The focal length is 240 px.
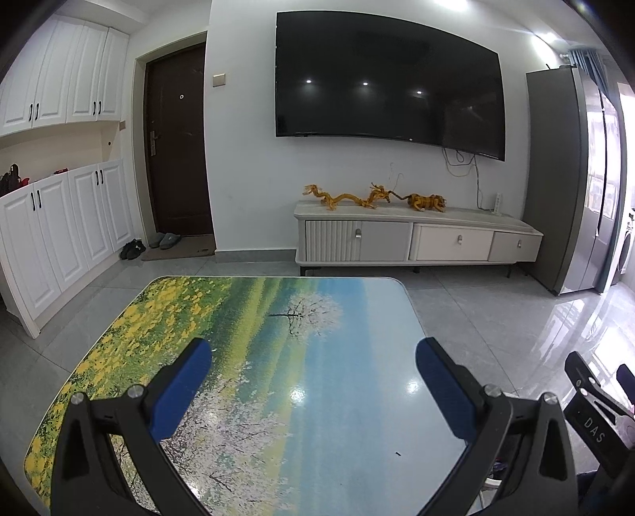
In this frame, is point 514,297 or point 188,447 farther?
point 514,297

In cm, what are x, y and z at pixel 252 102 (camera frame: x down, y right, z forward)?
(-99.9, -37.4, 119.8)

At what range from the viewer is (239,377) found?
28.8 cm

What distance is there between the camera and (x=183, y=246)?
6.485 ft

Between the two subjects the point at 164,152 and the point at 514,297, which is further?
the point at 164,152

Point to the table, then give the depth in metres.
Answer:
[278, 357], 0.323 metres

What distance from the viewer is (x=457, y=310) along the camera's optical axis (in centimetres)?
112.3

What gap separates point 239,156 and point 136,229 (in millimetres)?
1485

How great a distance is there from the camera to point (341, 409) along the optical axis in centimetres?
24.6

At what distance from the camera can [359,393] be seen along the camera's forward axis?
0.27 m

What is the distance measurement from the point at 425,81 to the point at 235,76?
3.836 ft

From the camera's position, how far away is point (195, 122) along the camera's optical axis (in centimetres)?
174.6

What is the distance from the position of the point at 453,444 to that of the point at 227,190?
1.62 m

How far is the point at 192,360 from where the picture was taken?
8.6 cm

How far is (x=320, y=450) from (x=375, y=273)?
4.356 ft

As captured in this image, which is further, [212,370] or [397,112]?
[397,112]

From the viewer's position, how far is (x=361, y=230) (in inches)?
49.22

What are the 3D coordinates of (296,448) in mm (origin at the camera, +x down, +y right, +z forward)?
(188, -19, 202)
